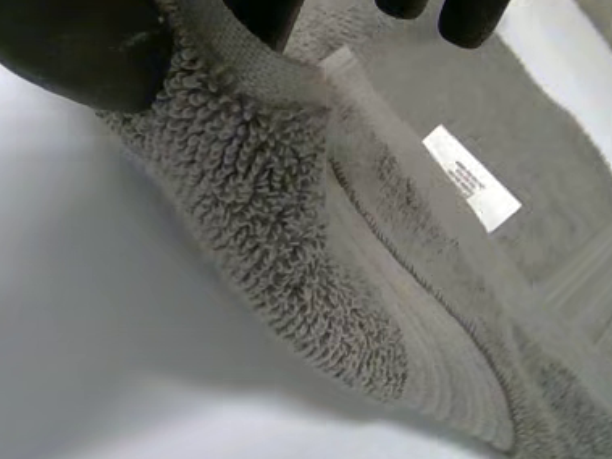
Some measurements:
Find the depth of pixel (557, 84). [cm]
49.6 centimeters
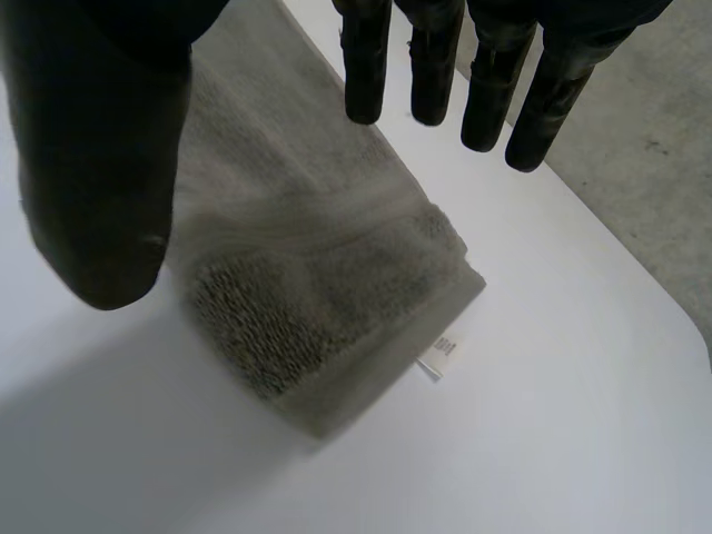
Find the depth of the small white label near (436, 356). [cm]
24.4 centimeters
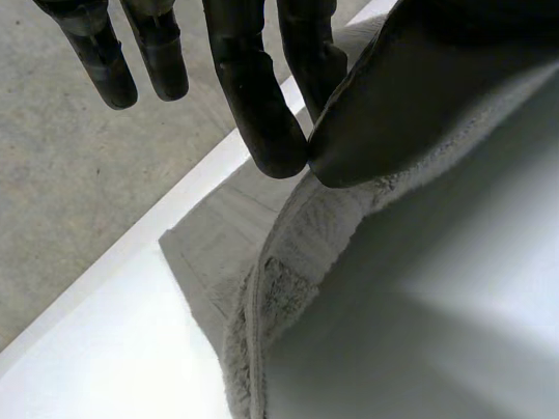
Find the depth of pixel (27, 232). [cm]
62.3 centimeters
